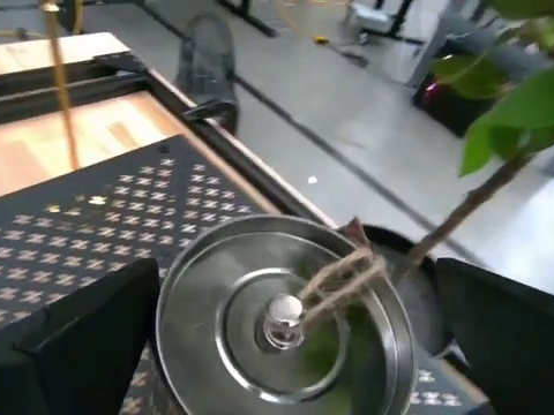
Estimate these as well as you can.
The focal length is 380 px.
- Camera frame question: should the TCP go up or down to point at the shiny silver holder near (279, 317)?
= down
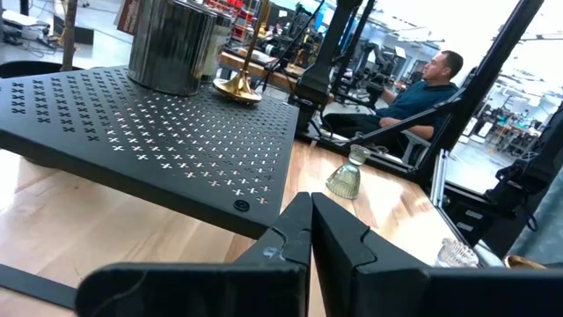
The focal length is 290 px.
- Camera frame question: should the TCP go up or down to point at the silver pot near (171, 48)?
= up
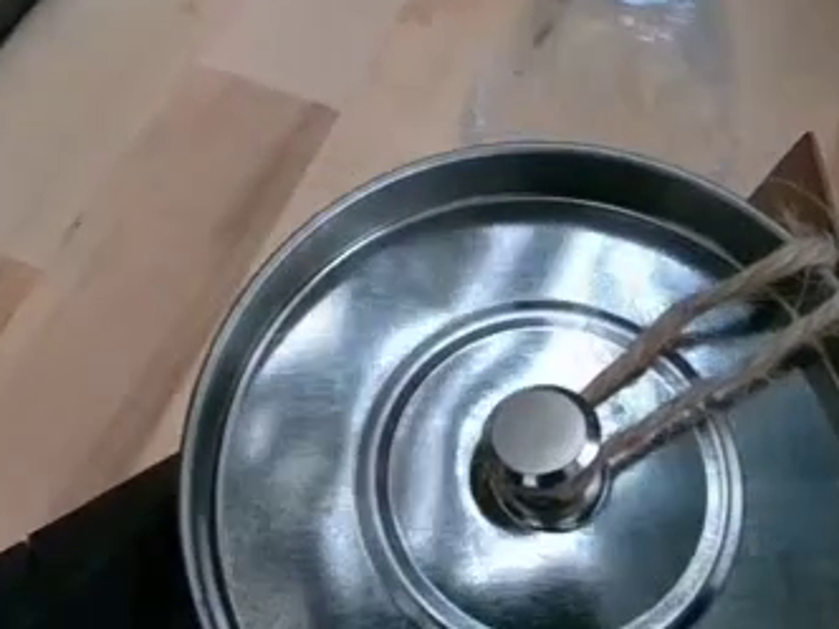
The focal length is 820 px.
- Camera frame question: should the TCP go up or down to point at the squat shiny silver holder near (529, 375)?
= up
